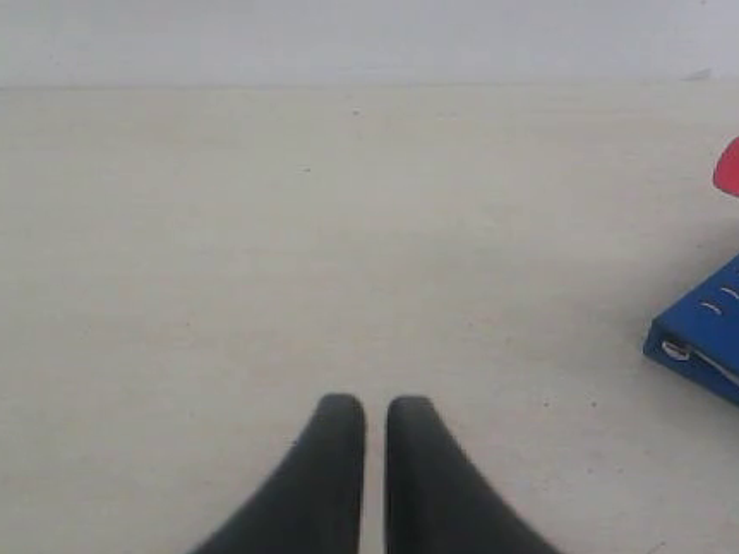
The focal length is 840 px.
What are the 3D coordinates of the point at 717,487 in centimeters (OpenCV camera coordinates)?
(14.1, 8.5, 34.2)

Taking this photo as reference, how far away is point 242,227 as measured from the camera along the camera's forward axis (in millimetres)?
499

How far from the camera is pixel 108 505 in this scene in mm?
333

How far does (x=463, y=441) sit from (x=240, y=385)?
10.5 centimetres

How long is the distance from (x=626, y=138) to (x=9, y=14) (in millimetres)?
451

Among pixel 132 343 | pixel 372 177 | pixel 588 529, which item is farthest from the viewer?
pixel 372 177

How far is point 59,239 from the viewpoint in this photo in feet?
1.592

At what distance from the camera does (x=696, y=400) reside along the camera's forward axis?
0.383 meters

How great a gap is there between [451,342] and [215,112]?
1.002 feet

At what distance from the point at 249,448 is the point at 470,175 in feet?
0.879

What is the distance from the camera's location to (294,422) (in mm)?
369

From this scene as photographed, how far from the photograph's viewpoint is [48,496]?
33.6 cm

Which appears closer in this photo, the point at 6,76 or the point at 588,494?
the point at 588,494

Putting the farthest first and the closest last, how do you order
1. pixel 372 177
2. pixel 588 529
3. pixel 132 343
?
pixel 372 177
pixel 132 343
pixel 588 529

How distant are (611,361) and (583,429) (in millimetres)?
51

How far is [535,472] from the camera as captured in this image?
13.66 inches

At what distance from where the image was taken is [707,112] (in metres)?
0.640

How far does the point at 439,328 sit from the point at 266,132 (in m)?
0.246

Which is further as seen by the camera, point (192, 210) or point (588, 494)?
point (192, 210)

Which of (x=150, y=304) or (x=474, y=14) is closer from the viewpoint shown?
(x=150, y=304)

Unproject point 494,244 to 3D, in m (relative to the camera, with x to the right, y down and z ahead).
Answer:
(0.073, -0.019, 0.487)

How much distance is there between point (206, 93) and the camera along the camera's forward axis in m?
0.656

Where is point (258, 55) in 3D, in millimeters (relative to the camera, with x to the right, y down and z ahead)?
(-85, -170, 648)
